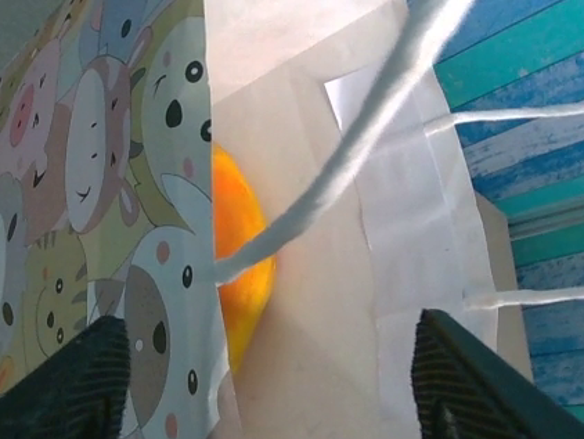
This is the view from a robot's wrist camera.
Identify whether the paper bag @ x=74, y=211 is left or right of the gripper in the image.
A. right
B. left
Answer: B
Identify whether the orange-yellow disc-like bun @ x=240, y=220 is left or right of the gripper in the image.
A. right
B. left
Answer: B
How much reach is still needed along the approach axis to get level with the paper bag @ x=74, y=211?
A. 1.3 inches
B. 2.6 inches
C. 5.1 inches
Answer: B
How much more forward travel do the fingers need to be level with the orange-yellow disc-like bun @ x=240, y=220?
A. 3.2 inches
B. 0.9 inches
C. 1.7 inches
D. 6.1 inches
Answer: D
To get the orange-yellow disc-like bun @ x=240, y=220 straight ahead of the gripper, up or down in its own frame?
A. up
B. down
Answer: B
